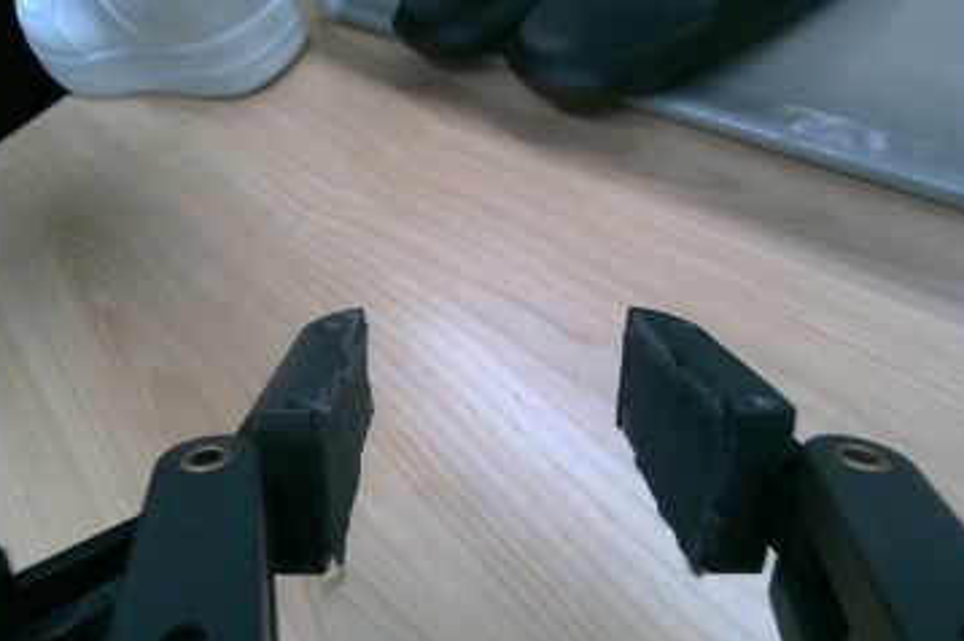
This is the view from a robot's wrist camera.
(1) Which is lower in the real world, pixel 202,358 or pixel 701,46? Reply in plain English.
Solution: It's pixel 202,358.
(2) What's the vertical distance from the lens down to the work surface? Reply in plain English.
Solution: It's 0.191 meters up.
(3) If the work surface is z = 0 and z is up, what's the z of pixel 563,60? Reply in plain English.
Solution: Its height is 0.036 meters.
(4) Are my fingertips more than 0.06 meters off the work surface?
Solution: Yes.
